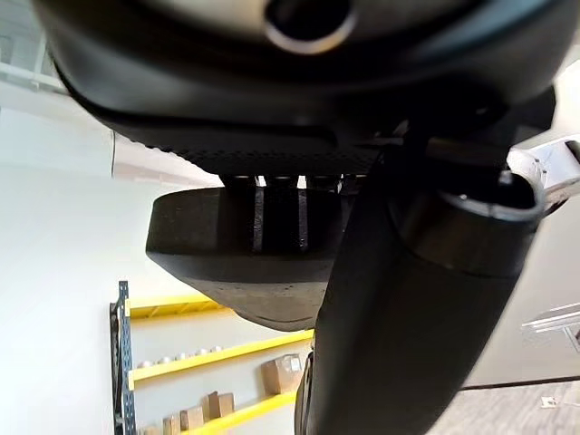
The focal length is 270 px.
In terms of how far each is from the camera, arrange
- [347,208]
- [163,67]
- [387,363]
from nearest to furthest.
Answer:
[163,67] → [387,363] → [347,208]

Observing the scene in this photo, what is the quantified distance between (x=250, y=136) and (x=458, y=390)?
0.267 feet

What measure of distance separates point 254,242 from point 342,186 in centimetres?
3.8

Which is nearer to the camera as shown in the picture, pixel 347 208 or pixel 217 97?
pixel 217 97

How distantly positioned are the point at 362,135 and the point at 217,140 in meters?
0.03

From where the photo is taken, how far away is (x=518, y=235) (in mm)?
51

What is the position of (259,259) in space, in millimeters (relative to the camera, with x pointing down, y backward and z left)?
(11, -100, 16)

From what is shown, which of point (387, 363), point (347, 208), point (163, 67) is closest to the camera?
point (163, 67)

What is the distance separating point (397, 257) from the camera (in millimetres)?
56

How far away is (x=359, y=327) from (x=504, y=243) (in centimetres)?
3.6

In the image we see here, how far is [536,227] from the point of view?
0.06 m

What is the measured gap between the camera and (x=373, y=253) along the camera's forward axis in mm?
61

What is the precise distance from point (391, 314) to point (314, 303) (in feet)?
0.22

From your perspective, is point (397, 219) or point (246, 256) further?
point (246, 256)

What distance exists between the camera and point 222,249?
0.10m

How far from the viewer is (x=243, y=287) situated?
111 mm

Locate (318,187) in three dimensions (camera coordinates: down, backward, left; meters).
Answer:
(-0.016, -0.102, -0.006)

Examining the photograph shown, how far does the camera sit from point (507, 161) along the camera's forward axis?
0.202ft

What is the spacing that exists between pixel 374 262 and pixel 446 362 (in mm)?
31

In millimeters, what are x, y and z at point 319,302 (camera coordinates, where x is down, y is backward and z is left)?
(33, -125, -8)

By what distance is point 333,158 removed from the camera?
2.85 inches

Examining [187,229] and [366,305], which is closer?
[366,305]

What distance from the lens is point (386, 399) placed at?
0.252 feet
